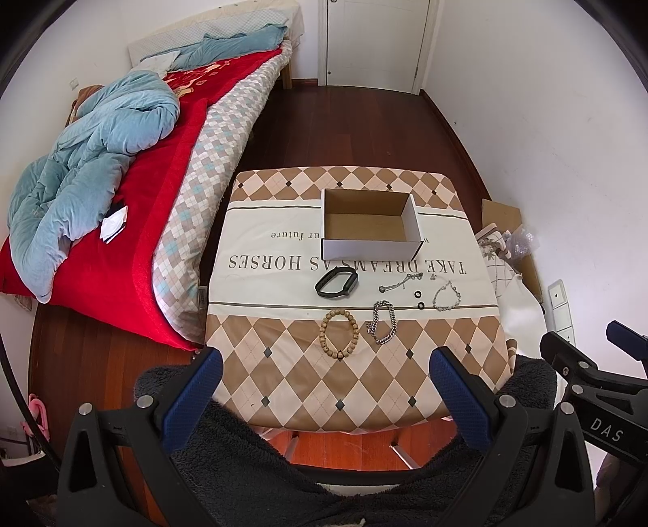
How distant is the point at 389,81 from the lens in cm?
169.1

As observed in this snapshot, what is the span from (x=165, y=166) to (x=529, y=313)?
1.26m

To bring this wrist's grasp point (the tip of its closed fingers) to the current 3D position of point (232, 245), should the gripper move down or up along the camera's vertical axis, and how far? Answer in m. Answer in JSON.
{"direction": "up", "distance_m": 0.095}

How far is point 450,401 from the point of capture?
3.44 inches

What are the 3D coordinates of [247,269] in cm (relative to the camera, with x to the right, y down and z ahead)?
(-15.1, -1.1, 46.2)

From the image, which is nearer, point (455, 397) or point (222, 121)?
point (455, 397)

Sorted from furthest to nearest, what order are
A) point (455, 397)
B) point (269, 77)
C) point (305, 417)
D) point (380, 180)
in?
point (269, 77)
point (380, 180)
point (305, 417)
point (455, 397)

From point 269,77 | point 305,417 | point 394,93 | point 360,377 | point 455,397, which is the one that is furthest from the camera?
point 394,93

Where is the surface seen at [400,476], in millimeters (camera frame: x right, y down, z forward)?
(134, 360, 321)

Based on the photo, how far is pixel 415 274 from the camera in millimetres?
462

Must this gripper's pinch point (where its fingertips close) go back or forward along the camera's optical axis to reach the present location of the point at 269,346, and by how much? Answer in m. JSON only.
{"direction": "forward", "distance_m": 0.269}

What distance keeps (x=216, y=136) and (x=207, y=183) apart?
21.1cm

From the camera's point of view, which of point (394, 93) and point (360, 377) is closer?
point (360, 377)

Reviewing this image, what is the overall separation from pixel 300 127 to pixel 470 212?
116.8cm

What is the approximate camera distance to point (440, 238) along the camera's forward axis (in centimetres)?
50.0

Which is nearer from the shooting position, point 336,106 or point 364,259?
point 364,259

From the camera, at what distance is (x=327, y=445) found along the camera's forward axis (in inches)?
26.67

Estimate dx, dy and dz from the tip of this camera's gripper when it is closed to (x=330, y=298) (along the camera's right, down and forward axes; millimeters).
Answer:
(9, 6, 309)

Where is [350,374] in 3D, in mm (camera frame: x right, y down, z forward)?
(41, 162, 382)

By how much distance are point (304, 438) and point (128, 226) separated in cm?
79.9

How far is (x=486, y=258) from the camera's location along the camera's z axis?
0.76 metres

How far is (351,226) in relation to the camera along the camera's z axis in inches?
19.96

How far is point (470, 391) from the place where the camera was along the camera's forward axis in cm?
7.5

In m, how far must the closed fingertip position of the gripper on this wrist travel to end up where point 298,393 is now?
0.29

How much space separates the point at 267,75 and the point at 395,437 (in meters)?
1.66

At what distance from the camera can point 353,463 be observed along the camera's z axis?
648 millimetres

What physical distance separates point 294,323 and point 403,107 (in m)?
2.00
